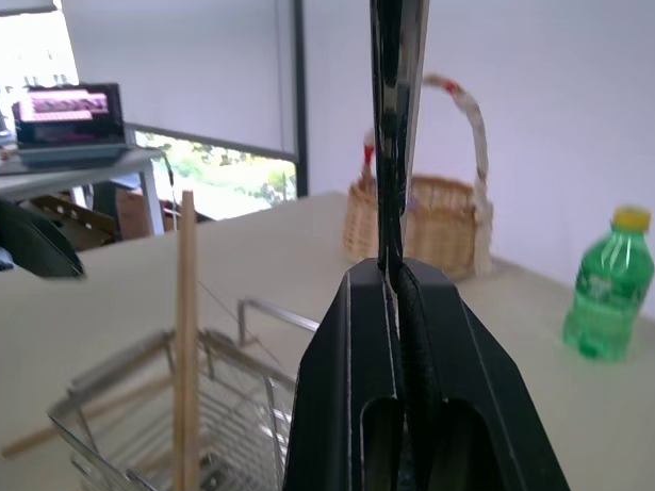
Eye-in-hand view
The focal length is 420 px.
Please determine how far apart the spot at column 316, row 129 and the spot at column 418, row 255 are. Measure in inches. 24.7
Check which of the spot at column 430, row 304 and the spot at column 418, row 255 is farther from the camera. spot at column 418, row 255
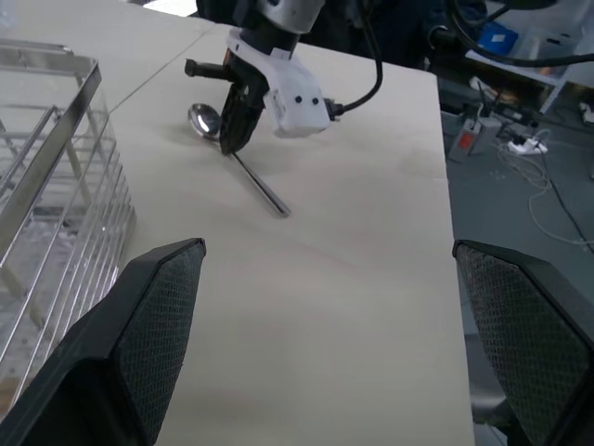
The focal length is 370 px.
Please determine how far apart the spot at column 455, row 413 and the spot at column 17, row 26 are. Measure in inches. 27.2
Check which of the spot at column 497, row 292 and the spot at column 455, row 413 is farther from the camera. spot at column 455, row 413
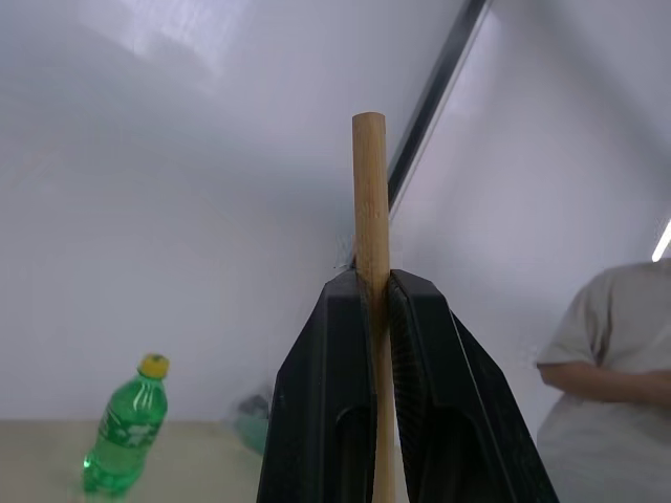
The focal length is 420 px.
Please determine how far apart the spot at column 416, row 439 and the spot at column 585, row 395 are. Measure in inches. 44.4
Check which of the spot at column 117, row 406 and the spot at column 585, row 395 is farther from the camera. spot at column 585, row 395
